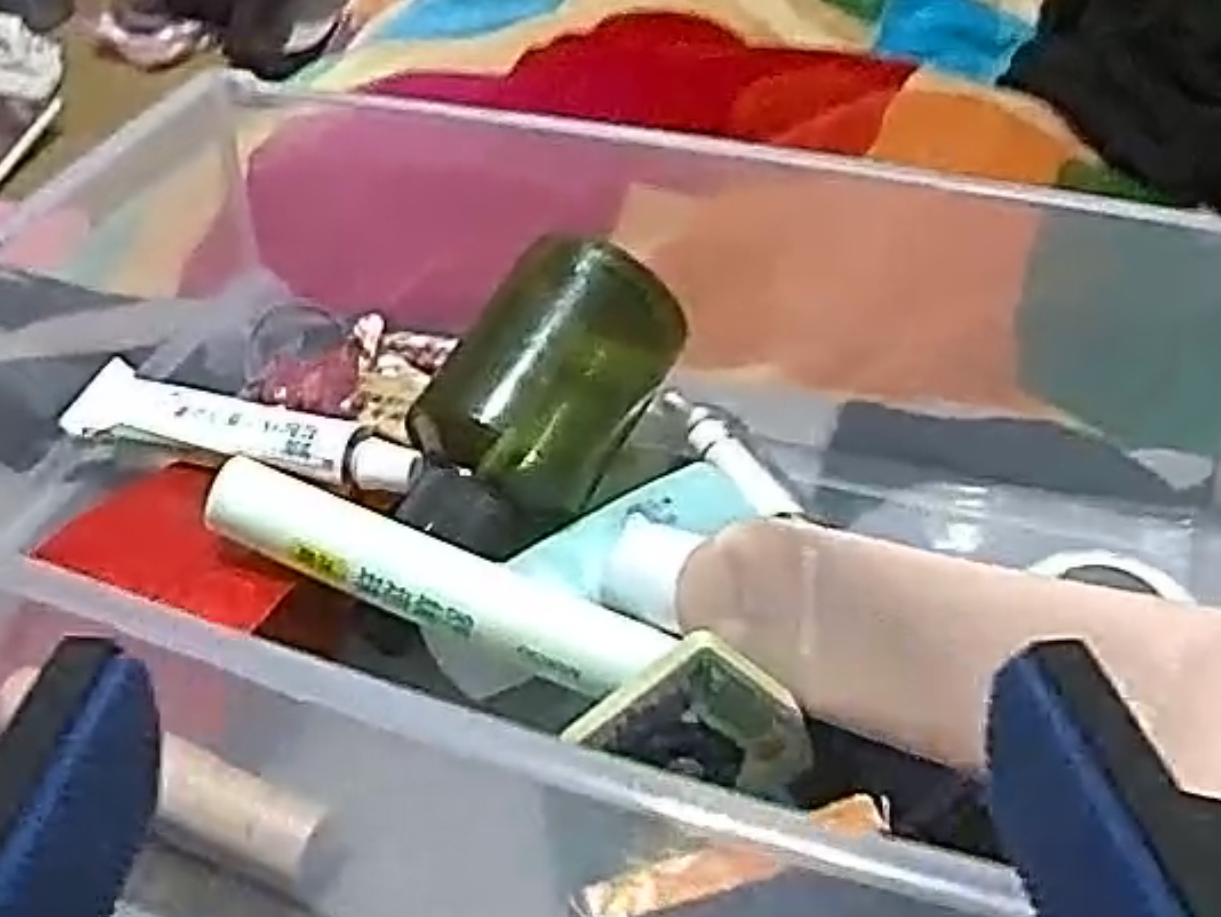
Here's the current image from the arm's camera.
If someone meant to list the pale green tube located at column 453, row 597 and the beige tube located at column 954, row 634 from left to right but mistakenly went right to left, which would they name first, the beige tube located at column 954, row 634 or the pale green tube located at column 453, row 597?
the beige tube
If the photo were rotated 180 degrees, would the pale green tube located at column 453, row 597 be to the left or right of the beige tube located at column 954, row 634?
right
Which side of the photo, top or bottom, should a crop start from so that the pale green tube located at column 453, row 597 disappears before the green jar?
bottom
